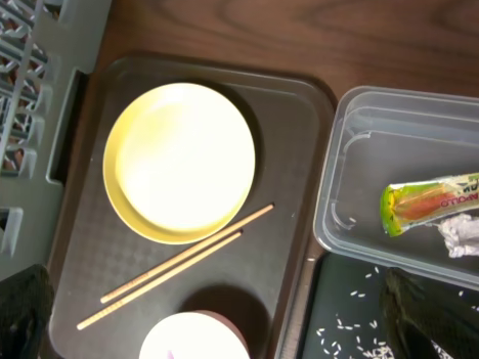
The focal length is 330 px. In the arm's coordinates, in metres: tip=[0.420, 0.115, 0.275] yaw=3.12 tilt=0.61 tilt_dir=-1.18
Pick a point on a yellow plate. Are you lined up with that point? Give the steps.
Yellow plate: pixel (179, 154)
Going straight down, the gripper lands at: (281, 236)
Gap right in the image ≈ -0.118 m
Gap up in the image ≈ 0.094 m
Image right, in the arm's axes = (cos(yaw), sin(yaw)) = (cos(3.12), sin(3.12)) = (-1.000, 0.022)
Image up, in the arm's axes = (-sin(yaw), cos(yaw)) = (-0.022, -1.000)
Move = gap right × image right + gap up × image up = -0.118 × (-1.000, 0.022) + 0.094 × (-0.022, -1.000) = (0.116, -0.097) m
New position = tip + move = (0.420, 0.115) + (0.116, -0.097) = (0.536, 0.018) m
Length of the move = √(0.116² + (-0.097)²) = 0.151 m
Lined up (within 0.02 m)? 0.151 ≥ 0.02, so no
